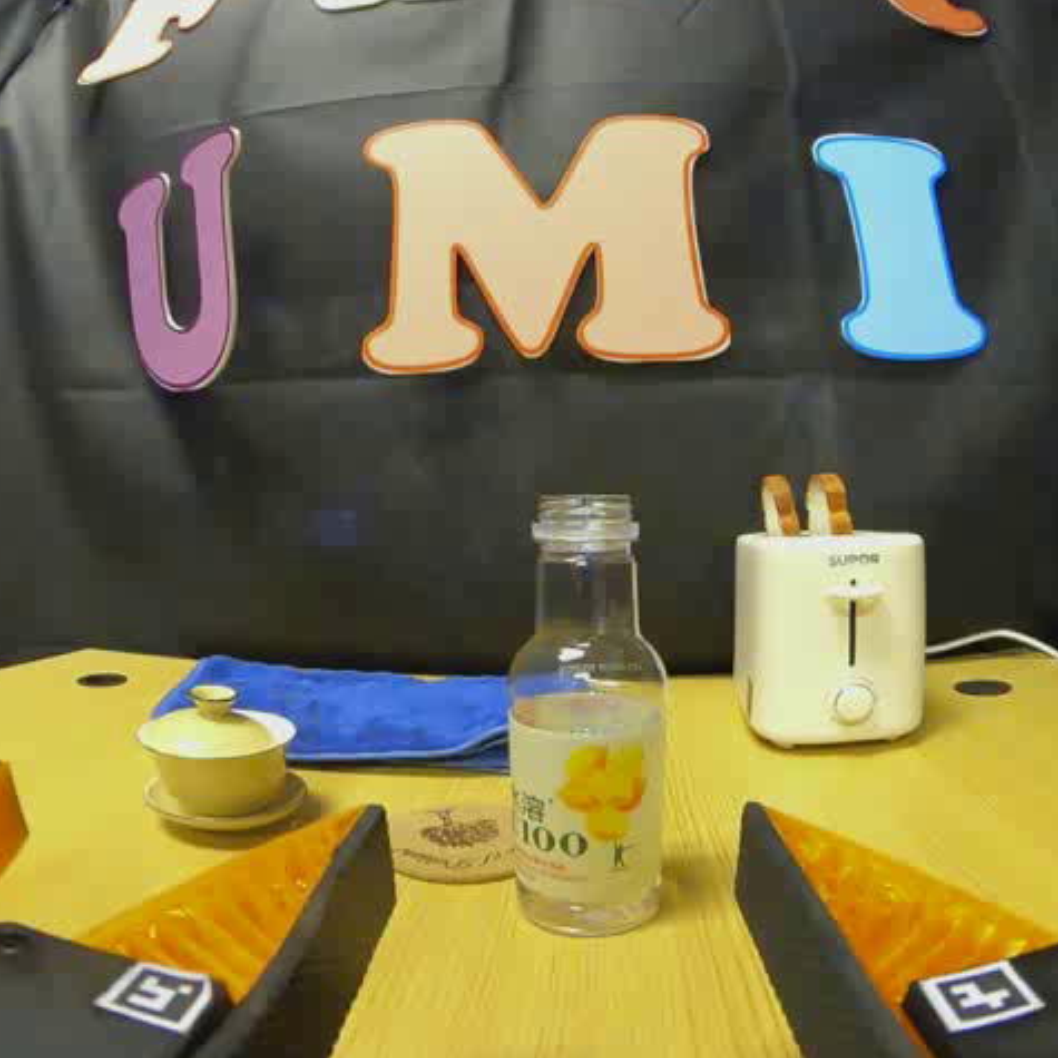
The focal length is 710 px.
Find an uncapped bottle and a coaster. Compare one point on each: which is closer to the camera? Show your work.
Uncapped bottle: pixel (591, 727), depth: about 24.1 cm
Coaster: pixel (451, 840), depth: about 32.8 cm
Depths: 24.1 < 32.8
Answer: uncapped bottle
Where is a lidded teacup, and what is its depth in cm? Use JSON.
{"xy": [219, 762], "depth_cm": 30.1}
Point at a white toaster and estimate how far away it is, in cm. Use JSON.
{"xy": [834, 633], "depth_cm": 45.1}
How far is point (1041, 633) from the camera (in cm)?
66.5
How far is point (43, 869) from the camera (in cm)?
23.1
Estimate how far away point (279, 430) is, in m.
0.719
